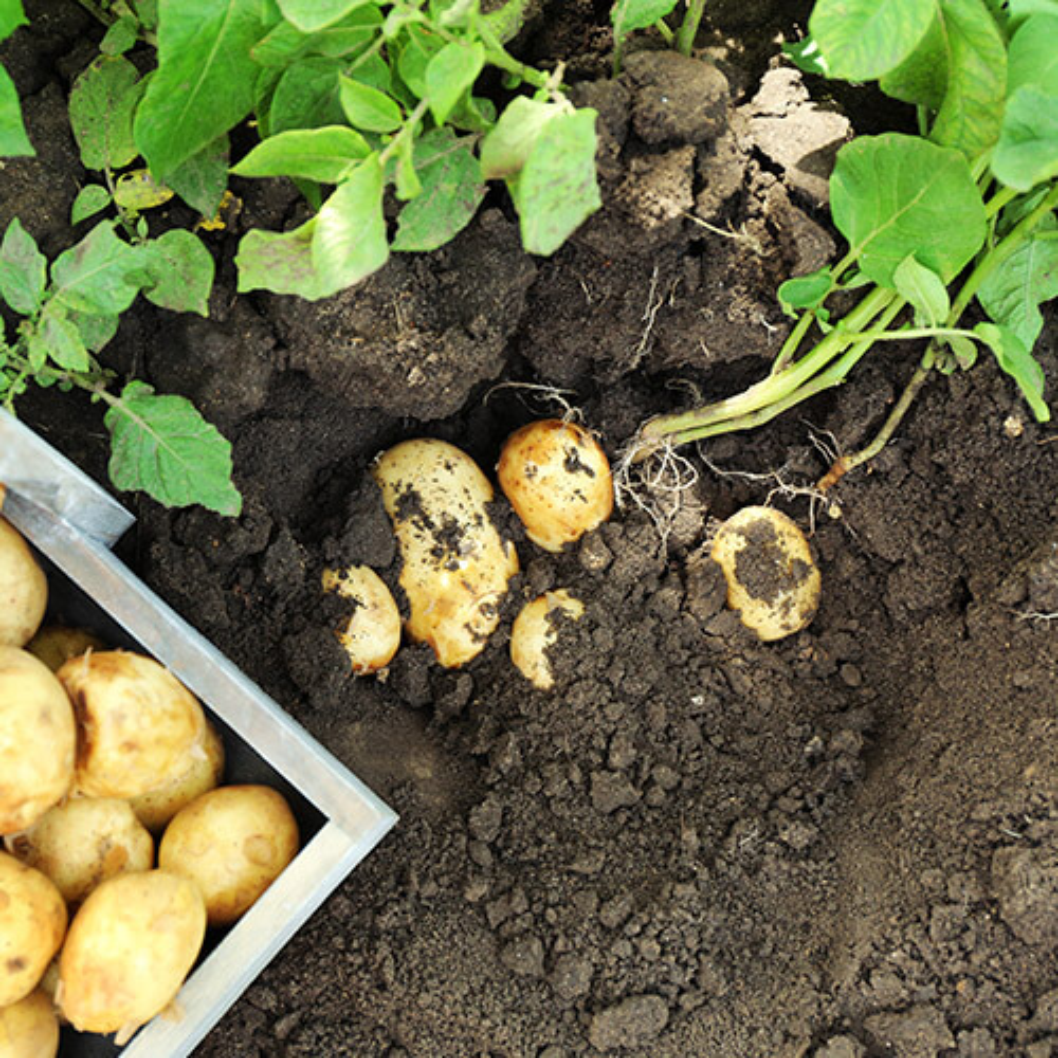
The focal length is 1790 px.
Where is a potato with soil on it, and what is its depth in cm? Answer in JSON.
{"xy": [445, 546], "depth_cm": 83.6}
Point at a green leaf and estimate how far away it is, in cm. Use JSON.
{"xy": [906, 206], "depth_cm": 74.0}
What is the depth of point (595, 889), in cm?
80.3
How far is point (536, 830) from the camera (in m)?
0.815
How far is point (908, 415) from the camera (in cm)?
85.9
